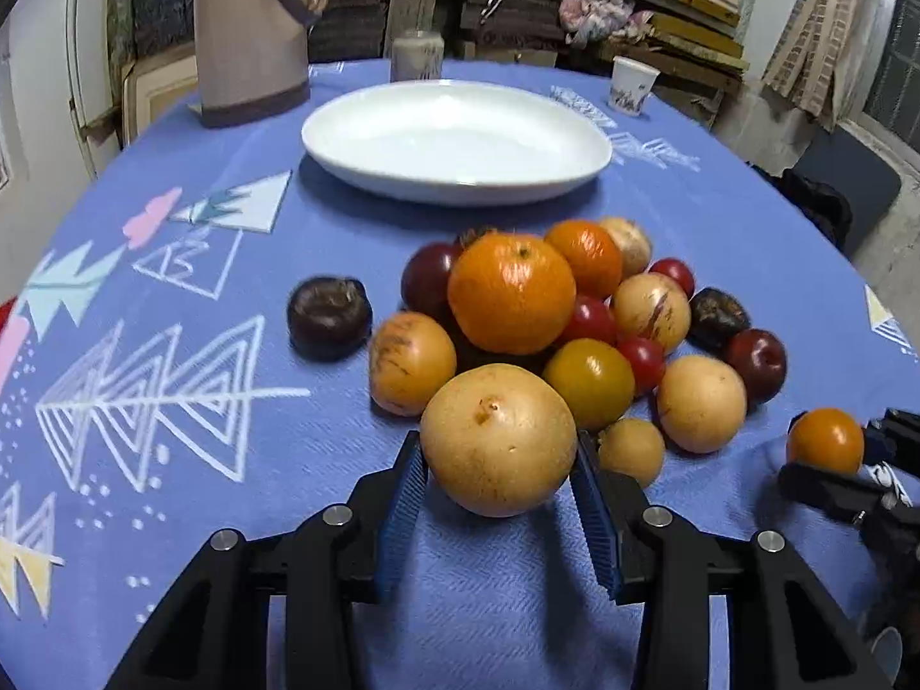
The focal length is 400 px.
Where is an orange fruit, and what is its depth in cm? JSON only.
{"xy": [509, 285], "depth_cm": 13.0}
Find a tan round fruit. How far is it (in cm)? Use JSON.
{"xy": [498, 432], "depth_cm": 9.8}
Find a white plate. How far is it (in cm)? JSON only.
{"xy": [449, 143], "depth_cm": 31.6}
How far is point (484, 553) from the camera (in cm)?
12.3
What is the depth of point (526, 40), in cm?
112.5
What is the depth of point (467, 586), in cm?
11.4
